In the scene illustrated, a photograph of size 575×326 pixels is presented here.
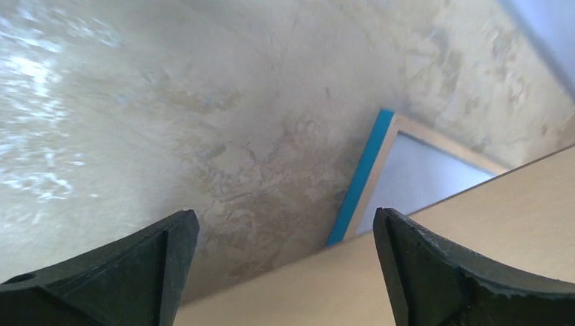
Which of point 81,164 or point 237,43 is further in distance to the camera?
point 237,43

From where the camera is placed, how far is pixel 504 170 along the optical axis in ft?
1.492

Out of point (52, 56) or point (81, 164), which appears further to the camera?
point (81, 164)

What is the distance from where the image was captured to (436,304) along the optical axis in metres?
0.087

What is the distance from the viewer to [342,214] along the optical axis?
333mm

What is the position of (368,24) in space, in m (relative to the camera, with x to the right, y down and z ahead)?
(0.074, -0.126, 0.286)

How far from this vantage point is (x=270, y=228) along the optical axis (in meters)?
0.303

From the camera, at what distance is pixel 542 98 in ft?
1.516

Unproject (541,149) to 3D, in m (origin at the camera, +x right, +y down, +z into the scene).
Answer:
(0.425, -0.022, 0.507)

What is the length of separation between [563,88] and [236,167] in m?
0.547

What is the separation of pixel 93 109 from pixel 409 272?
0.210 meters

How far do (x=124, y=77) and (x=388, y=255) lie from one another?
0.195 meters

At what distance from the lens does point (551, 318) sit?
4.7cm

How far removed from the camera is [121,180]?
23.2cm

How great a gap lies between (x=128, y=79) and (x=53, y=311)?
7.15 inches

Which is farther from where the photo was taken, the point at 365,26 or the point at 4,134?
the point at 365,26

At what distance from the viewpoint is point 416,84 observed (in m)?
0.333

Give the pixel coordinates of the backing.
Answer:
(503, 225)
